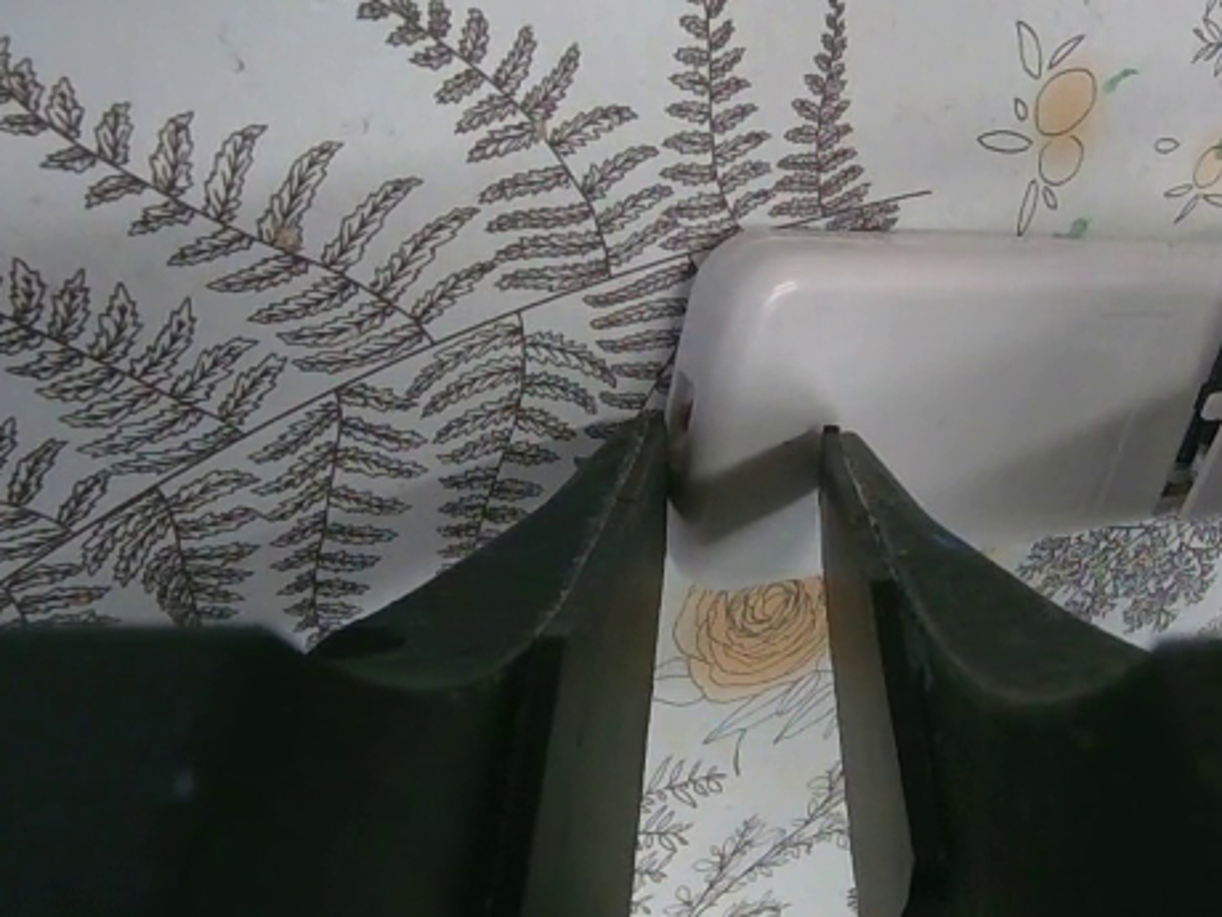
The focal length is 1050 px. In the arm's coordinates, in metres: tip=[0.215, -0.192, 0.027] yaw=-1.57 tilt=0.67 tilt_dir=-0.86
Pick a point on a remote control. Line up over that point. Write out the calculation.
Remote control: pixel (986, 354)
Going straight down, the gripper lands at: (742, 449)
Gap right in the picture ≈ 0.038 m
Gap up in the picture ≈ 0.009 m
Picture right, in the arm's axes = (cos(yaw), sin(yaw)) = (cos(-1.57), sin(-1.57)) = (0.001, -1.000)
Picture up, in the arm's axes = (-sin(yaw), cos(yaw)) = (1.000, 0.001)
Move = gap right × picture right + gap up × picture up = 0.038 × (0.001, -1.000) + 0.009 × (1.000, 0.001) = (0.009, -0.038) m
Goal = tip + move = (0.215, -0.192) + (0.009, -0.038) = (0.224, -0.230) m
Distance to move = √(0.009² + (-0.038)²) = 0.039 m
Lined up to begin with (within 0.02 m)? 0.039 ≥ 0.02, so no
